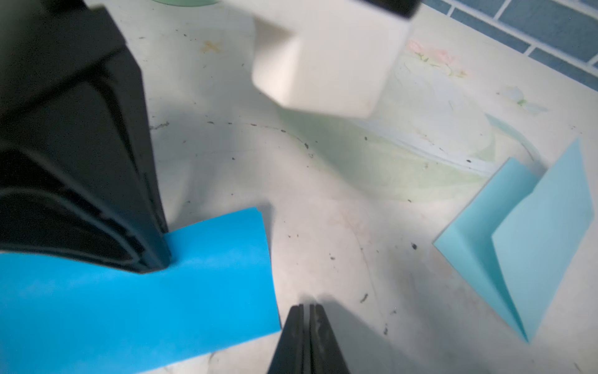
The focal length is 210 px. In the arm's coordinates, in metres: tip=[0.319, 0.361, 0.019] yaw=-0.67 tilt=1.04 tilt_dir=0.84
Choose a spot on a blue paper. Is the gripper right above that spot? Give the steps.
Blue paper: at (88, 318)
Where the gripper would land: (301, 315)
Offset right in the picture ≈ -0.094 m
Offset up in the picture ≈ -0.004 m
Picture right, in the arm's axes = (cos(yaw), sin(yaw)) = (cos(-0.67), sin(-0.67)) = (0.784, -0.621)
Picture up, in the arm's axes = (-sin(yaw), cos(yaw)) = (0.621, 0.784)
Move = offset right * picture right + offset up * picture up = -0.094 * (0.784, -0.621) + (-0.004) * (0.621, 0.784) = (-0.076, 0.055) m
Goal = tip + move = (0.319, 0.361) + (-0.076, 0.055) = (0.243, 0.416) m
Length of the move = sqrt((-0.076)^2 + 0.055^2) = 0.094 m
Lined up (within 0.02 m)? 0.094 >= 0.02, so no
